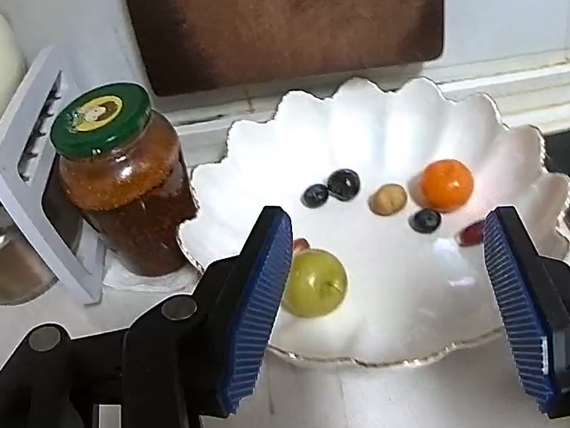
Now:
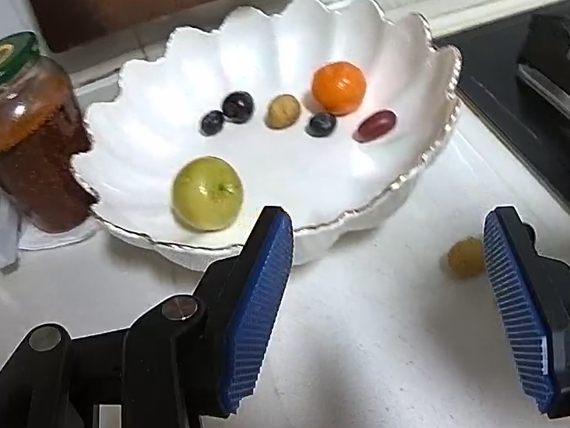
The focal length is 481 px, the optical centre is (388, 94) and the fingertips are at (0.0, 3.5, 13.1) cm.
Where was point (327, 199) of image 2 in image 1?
[427, 303]
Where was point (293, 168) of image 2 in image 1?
[394, 262]
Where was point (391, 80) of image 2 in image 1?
[499, 186]
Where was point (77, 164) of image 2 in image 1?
[182, 231]
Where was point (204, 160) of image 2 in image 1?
[314, 254]
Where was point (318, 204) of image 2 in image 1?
[418, 307]
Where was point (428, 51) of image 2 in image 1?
[540, 170]
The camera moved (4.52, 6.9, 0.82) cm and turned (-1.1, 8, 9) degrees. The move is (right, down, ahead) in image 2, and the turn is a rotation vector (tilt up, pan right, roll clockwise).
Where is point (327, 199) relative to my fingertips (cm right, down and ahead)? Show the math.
Match in image 1: (427, 303)
Lens distortion: too large to triangulate
Estimated depth ~ 31.8 cm
Right of the camera ~ -4.1 cm
Down from the camera ~ 7.1 cm
From the fingertips = (right, down, depth) - fingertips = (-4.1, 7.1, 31.8) - (0.0, 3.5, 13.1) = (-4.1, 3.6, 18.7) cm
Between the fingers? no
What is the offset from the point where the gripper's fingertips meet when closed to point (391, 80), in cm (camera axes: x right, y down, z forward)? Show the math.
Match in image 1: (499, 186)
Lens distortion: small
Without the rotation = (499, 186) rotated by (1.1, -8, -9) degrees = (442, 162)
Parallax in y = 162 - 80 = 82 px
Pixels from centre = 162 - 94 = 68 px
Depth = (focal length * move down - pixels from centre * move ahead) / parallax = (481 * 6.9 - 68 * 0.82) / 82 = (3318.9 - 55.76) / 82 = 3263.14 / 82 = 39.8 cm
Right of the camera = (x - centre x) * depth / focal length = (391 - 388) * 39.8 / 481 = 0.2 cm
Down from the camera = (y - centre y) * depth / focal length = (80 - 94) * 39.8 / 481 = -1.2 cm
From the fingertips = (right, down, depth) - fingertips = (0.2, -1.2, 39.8) - (0.0, 3.5, 13.1) = (0.2, -4.7, 26.7) cm
Between the fingers? no
